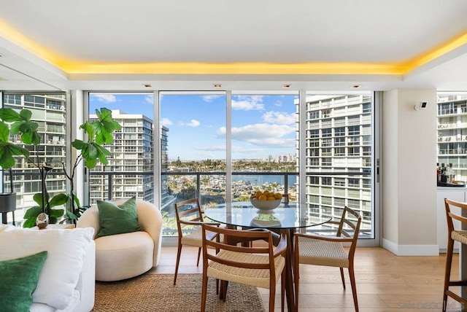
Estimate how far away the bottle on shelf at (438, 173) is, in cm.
402.3
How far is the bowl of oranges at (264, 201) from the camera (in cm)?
273.4
